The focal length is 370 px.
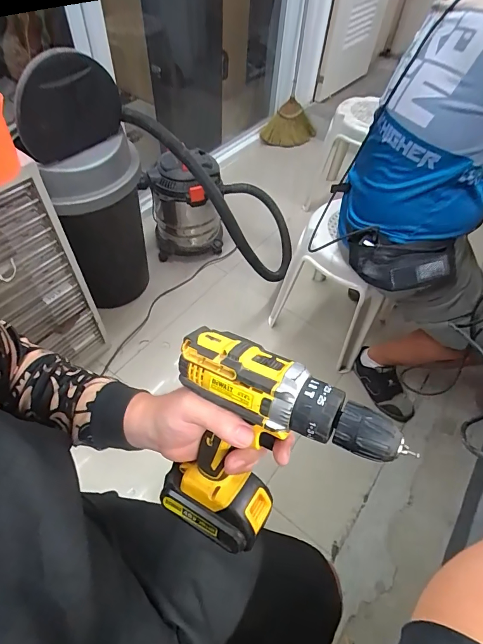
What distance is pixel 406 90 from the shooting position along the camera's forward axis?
0.682 metres

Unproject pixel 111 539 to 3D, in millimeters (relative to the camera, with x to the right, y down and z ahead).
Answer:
(-151, 253, 437)

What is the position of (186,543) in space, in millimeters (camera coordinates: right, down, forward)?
(-71, 283, 479)

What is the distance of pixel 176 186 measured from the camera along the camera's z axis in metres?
1.372

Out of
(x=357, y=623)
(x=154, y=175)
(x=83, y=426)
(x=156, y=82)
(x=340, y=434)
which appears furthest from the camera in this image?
(x=156, y=82)

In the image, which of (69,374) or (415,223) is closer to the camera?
(69,374)

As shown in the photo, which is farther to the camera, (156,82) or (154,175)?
(156,82)

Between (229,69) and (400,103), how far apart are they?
5.949 feet

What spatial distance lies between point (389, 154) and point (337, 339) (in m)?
0.734

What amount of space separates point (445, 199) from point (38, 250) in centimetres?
90.7

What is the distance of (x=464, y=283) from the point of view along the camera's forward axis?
2.810ft

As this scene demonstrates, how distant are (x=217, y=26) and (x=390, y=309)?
178.2 centimetres

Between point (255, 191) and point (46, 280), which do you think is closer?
point (46, 280)

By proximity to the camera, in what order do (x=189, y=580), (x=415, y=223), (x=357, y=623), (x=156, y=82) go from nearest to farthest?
1. (x=189, y=580)
2. (x=415, y=223)
3. (x=357, y=623)
4. (x=156, y=82)

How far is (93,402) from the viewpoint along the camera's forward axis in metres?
0.408

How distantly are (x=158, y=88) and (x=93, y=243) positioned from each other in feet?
4.488

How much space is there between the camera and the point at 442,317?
0.876m

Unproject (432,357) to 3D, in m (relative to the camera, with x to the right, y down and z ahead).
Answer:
(0.533, 0.098, 1.046)

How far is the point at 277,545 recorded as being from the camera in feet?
1.943

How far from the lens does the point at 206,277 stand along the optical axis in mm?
1596

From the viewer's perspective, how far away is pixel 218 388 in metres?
0.321

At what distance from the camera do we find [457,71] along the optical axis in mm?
648

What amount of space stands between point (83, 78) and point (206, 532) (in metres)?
1.043
